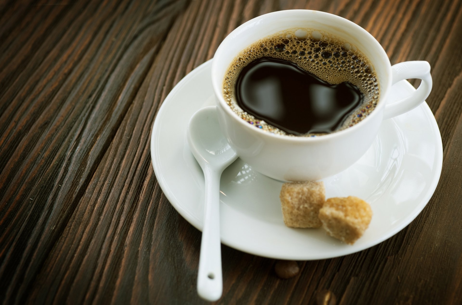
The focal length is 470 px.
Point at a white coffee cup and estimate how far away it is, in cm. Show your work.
Position in the image: (320, 146)
Endpoints: (221, 122), (429, 76)
Span in the image = √((429 − 221)² + (122 − 76)²) = 213 px
Actual span ≈ 10.4 cm
Distance from the camera = focal length × actual span ÷ span in the image = 470 × 10.4 ÷ 213 = 22.9 cm
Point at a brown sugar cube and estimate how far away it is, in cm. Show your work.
Position in the image: (345, 218)
Endpoints: (319, 216), (370, 219)
Span in the image = √((370 − 319)² + (219 − 216)²) = 51 px
Actual span ≈ 2.4 cm
Distance from the camera = focal length × actual span ÷ span in the image = 470 × 2.4 ÷ 51 = 22.1 cm
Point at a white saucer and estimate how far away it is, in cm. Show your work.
Position in the image: (257, 195)
Endpoints: (155, 172), (434, 185)
Span in the image = √((434 − 155)² + (185 − 172)²) = 279 px
Actual span ≈ 14.6 cm
Distance from the camera = focal length × actual span ÷ span in the image = 470 × 14.6 ÷ 279 = 24.6 cm
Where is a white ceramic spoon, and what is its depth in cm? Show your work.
Position in the image: (212, 170)
Endpoints: (209, 106), (212, 300)
Span in the image = √((212 − 209)² + (300 − 106)²) = 194 px
Actual span ≈ 10.1 cm
Distance from the camera = focal length × actual span ÷ span in the image = 470 × 10.1 ÷ 194 = 24.5 cm
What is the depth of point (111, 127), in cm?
30.3
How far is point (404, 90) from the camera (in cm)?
27.6
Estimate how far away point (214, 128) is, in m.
0.27
